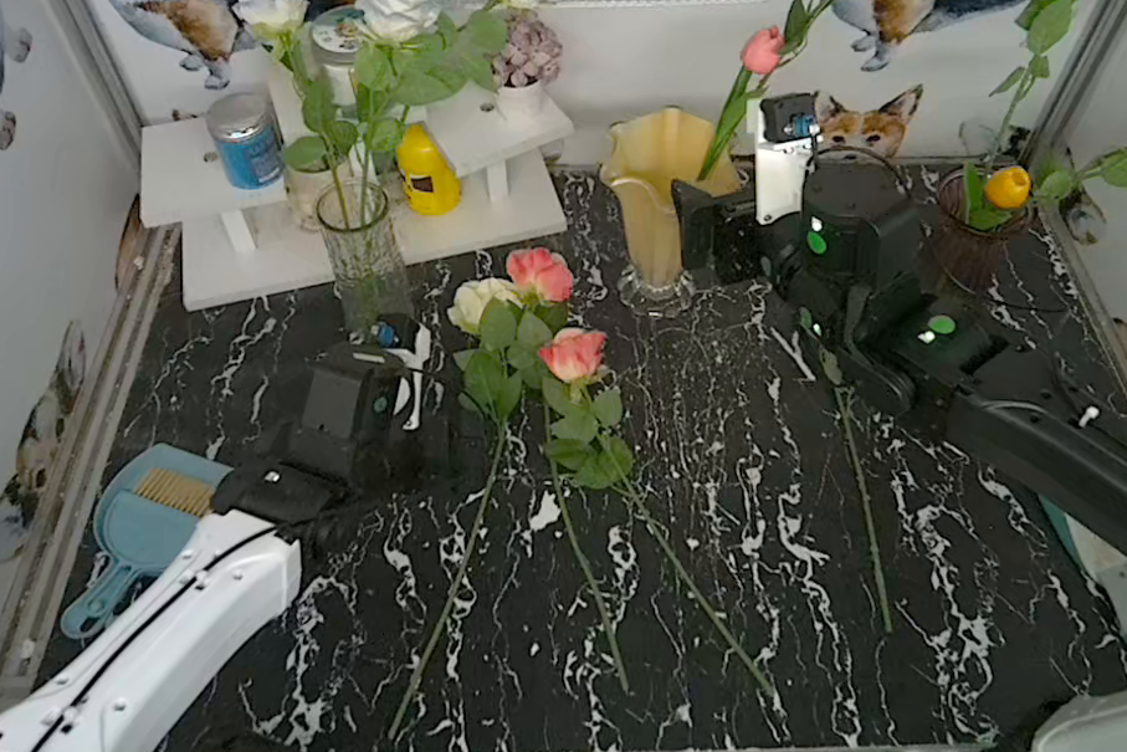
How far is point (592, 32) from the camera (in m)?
1.113
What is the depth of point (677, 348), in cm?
106.5
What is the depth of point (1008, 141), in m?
1.275
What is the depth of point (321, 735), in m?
0.805
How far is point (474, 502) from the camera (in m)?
0.941
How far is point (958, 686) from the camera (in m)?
0.827
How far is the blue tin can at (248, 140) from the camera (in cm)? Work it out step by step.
Physical size ≈ 11.0 cm
Endpoints: (233, 90), (262, 190)
Size in the image = √((262 − 233)² + (190 − 90)²) = 104 px
Focal length ≈ 930 px
Distance from the camera = focal length × physical size ÷ size in the image = 930 × 11.0 ÷ 104 = 98.4 cm
